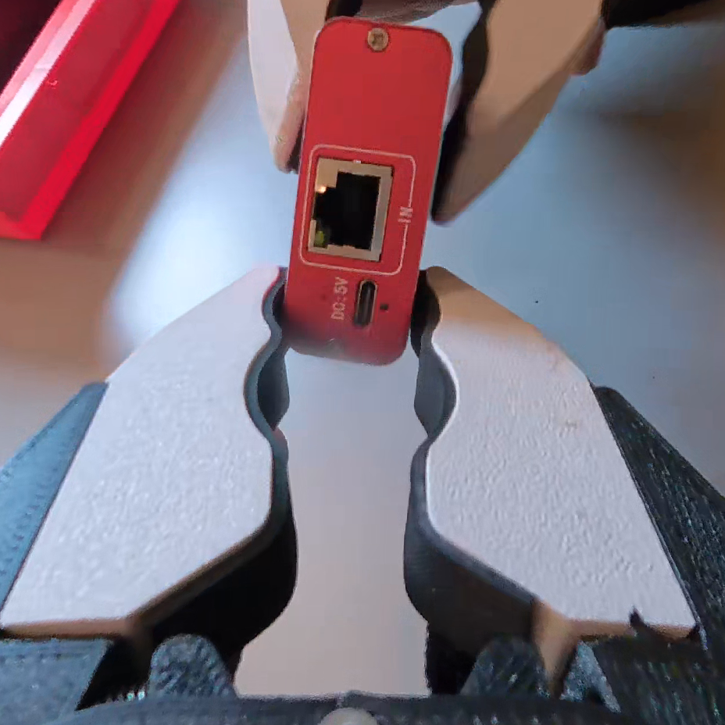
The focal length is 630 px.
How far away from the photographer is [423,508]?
76 millimetres

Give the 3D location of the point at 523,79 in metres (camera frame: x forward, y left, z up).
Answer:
(0.130, -0.034, 0.061)

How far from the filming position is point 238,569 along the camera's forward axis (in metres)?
0.070

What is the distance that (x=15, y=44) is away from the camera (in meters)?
0.361

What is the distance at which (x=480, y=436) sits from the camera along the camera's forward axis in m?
0.086

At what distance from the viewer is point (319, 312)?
115 mm

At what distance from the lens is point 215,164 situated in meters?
0.292

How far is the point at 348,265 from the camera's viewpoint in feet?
0.367

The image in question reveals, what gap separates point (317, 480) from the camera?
0.213 meters

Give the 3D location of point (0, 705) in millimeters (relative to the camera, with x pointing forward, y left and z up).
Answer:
(58, 32, -30)

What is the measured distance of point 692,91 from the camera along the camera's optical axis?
0.230 meters

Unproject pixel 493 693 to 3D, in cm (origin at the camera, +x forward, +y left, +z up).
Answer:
(5.9, -1.2, -2.9)
